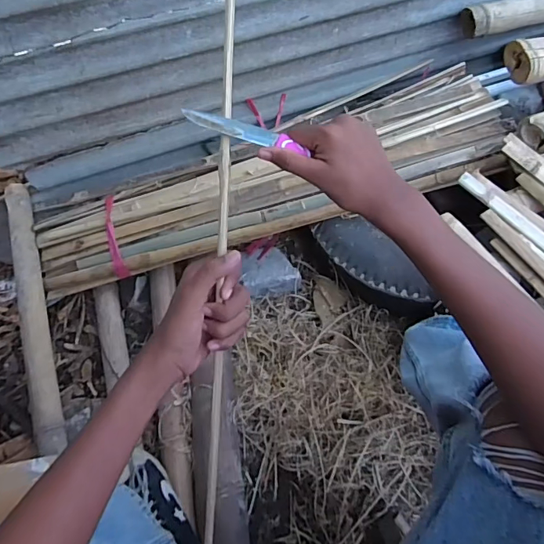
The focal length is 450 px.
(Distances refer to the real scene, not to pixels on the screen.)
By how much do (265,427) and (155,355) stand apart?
54.3 centimetres

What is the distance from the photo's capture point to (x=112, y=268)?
0.943 meters

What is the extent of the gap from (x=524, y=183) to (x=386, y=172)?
1.603 feet

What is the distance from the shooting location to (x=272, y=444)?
0.908m

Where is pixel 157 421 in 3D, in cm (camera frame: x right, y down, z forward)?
(-20.3, 25.0, 90.3)

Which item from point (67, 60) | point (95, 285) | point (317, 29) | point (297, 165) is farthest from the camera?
point (95, 285)

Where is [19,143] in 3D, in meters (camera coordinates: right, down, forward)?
(-0.514, -0.275, 0.909)

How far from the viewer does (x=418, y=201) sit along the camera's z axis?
399 millimetres

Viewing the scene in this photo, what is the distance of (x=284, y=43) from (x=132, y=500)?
833mm

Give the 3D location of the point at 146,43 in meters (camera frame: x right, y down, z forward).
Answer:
(-0.241, -0.443, 0.798)

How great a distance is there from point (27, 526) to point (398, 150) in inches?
30.03

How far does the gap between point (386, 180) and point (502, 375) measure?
0.613ft

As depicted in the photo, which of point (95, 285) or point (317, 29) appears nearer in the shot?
point (317, 29)

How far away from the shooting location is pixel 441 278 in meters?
0.384

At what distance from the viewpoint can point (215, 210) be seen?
90.0cm

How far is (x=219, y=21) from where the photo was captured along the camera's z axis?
791mm

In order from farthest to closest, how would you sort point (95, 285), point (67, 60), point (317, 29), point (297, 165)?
point (95, 285)
point (317, 29)
point (67, 60)
point (297, 165)

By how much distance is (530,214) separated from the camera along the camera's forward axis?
0.720 m

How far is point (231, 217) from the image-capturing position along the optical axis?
887mm

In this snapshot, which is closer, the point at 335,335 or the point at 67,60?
the point at 67,60

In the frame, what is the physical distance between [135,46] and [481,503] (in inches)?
33.37

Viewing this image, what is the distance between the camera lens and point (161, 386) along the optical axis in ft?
1.392

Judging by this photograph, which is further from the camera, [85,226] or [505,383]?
[85,226]
